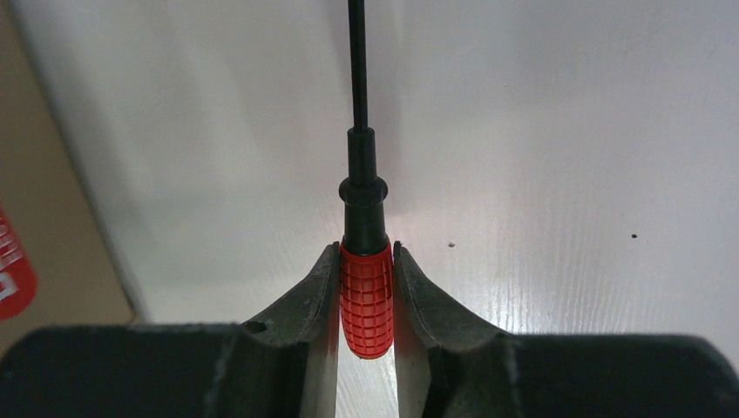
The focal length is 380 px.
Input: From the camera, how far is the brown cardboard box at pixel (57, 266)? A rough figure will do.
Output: 186 mm
